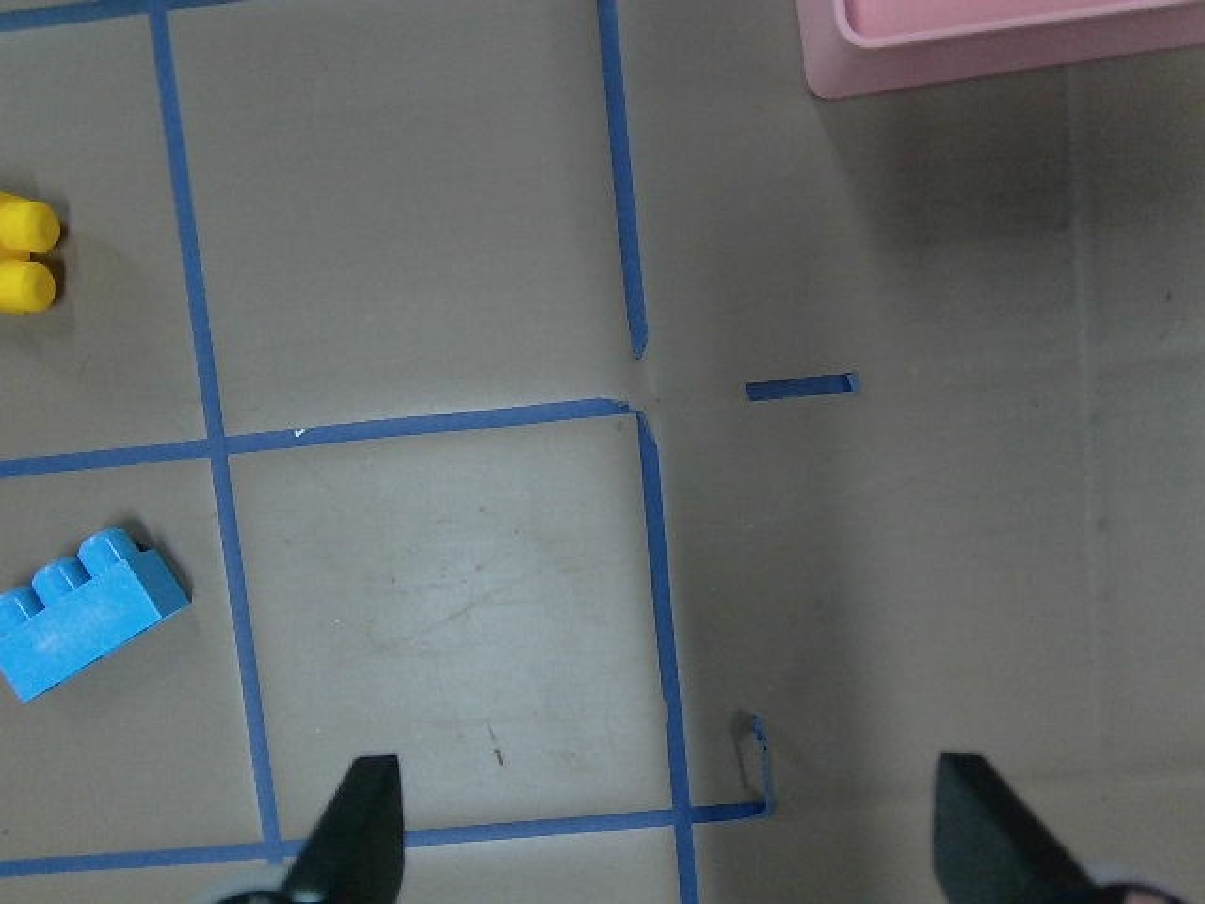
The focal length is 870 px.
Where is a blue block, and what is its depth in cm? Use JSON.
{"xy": [89, 603], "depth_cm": 46.8}
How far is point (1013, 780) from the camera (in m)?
0.50
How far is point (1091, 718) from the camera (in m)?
0.49
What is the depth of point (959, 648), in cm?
49.0
